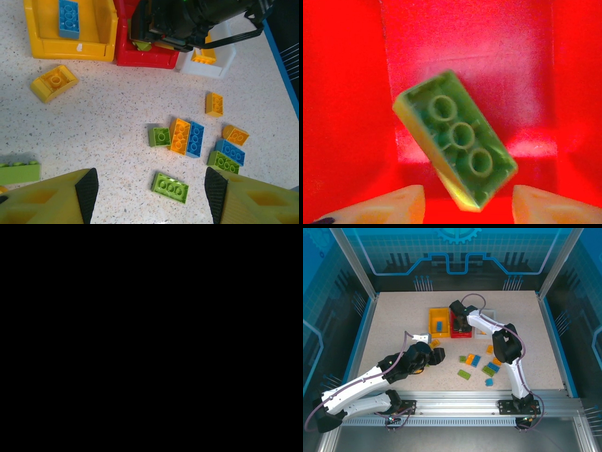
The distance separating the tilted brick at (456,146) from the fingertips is 0.02 m.
